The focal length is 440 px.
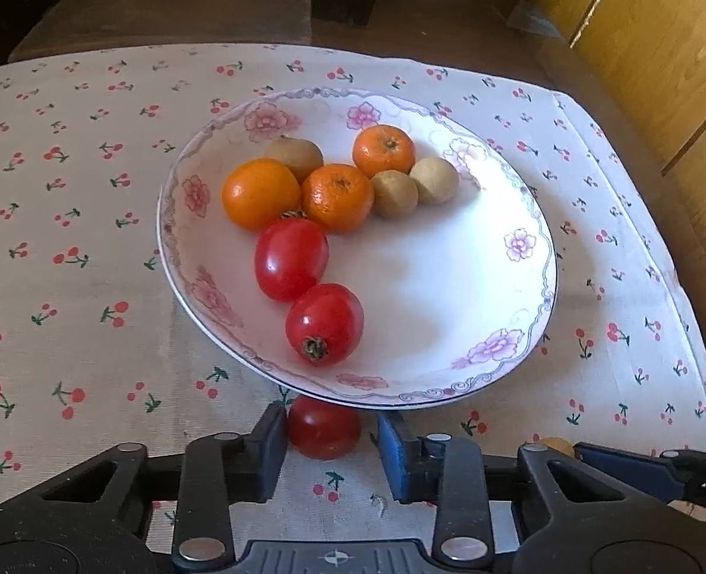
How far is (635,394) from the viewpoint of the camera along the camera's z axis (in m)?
0.214

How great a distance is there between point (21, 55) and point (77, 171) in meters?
0.202

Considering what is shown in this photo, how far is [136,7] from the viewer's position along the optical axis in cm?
33.1

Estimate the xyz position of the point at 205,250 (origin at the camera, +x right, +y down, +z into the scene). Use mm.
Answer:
(-64, -16, 188)

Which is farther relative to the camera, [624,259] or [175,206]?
[624,259]

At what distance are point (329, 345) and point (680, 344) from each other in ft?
0.793

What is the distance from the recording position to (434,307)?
8.22 inches

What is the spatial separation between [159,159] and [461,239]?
0.178 m

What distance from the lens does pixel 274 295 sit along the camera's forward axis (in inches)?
7.08

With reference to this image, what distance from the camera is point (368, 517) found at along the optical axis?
0.159 metres

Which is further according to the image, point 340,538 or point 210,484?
point 340,538

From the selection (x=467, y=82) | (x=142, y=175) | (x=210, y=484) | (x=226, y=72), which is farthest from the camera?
(x=467, y=82)

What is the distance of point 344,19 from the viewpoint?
845 millimetres

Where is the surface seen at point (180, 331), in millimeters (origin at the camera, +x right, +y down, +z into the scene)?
(-75, 19, 183)

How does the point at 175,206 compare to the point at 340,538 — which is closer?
the point at 340,538

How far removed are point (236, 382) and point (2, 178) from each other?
0.652 feet

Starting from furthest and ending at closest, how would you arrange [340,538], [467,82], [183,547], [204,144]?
[467,82] → [204,144] → [340,538] → [183,547]

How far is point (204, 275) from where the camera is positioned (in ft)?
0.576

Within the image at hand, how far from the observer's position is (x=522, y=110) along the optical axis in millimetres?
338

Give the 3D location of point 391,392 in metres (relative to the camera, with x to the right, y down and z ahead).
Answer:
(0.014, 0.038, 0.156)

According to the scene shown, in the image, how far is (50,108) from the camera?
0.800 ft

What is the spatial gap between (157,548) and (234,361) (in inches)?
3.31

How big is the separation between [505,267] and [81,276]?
0.687 ft
